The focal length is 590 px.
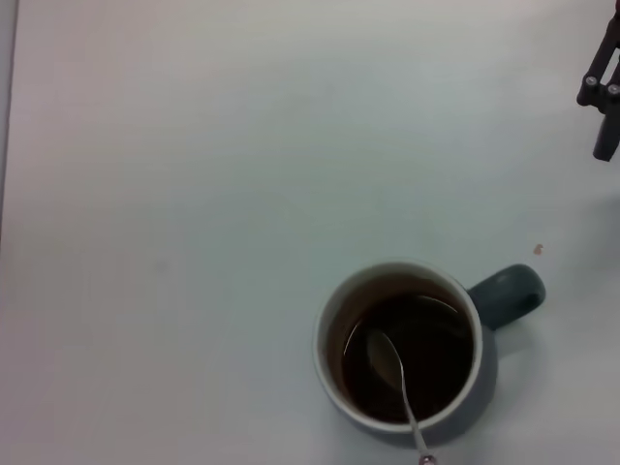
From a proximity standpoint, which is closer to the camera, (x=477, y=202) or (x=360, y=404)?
(x=360, y=404)

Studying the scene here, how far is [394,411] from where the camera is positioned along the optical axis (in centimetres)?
33.5

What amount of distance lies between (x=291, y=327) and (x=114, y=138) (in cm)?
22.1

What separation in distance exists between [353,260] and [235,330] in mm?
92

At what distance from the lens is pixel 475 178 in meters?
0.38

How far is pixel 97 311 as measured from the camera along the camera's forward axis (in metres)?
0.43

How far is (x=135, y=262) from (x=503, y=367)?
10.31 inches

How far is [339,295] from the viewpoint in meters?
0.30

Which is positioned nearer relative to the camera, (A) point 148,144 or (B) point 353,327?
(B) point 353,327

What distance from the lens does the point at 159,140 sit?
1.525 ft

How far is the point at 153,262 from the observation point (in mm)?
430

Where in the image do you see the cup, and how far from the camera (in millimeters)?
(399, 343), 351 millimeters

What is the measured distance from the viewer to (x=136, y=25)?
0.51m

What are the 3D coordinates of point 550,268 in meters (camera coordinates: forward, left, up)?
(0.350, -0.145, -0.020)

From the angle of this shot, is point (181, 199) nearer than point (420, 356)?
No

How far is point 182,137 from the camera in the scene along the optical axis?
45.9 centimetres

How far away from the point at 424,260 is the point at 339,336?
81 millimetres

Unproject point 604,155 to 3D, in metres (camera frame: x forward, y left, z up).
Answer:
(0.274, -0.138, 0.037)
